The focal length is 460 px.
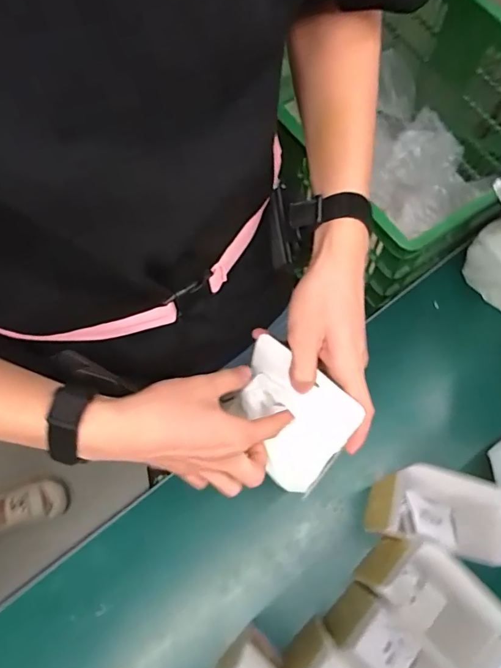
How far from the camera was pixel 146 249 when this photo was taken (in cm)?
32.7

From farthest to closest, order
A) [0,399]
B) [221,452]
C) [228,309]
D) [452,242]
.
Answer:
1. [452,242]
2. [228,309]
3. [221,452]
4. [0,399]

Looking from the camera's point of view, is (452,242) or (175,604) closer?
(175,604)

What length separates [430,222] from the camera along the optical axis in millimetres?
1033

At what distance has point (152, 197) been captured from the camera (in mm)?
298

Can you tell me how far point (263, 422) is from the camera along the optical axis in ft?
1.30

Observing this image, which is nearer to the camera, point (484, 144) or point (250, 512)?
point (250, 512)

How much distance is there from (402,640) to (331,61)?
2.105 ft

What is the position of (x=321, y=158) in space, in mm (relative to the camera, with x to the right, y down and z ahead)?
(61, -147, 404)

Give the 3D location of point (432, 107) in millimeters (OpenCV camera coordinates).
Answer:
(403, -494, 1047)

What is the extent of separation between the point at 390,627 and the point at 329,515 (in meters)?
0.16

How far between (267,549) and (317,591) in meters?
0.09

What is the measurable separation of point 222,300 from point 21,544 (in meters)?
1.40

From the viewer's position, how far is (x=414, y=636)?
537 millimetres

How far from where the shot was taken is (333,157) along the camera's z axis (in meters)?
0.40

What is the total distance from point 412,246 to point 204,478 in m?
0.47

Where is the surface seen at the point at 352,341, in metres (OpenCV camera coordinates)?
(0.084, 0.007, 0.373)

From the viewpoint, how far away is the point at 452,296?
0.75m

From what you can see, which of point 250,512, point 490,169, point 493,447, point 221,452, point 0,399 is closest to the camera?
point 0,399

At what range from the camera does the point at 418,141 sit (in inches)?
41.46

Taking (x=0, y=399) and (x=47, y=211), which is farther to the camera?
(x=0, y=399)

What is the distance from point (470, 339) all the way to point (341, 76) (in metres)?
0.48

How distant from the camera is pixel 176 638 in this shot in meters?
0.57
